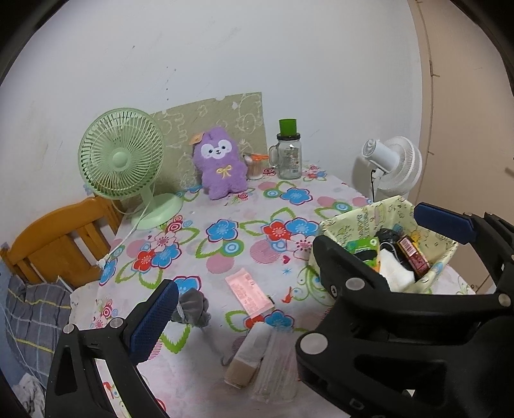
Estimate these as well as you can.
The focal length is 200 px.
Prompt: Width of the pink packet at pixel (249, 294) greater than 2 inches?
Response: No

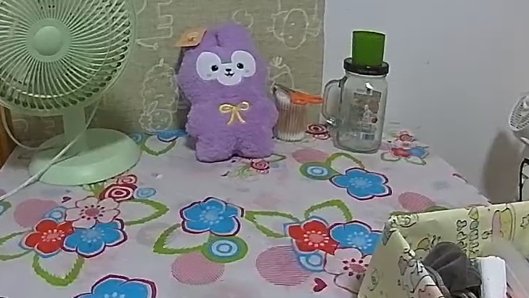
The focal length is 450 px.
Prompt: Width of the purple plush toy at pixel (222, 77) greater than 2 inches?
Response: Yes

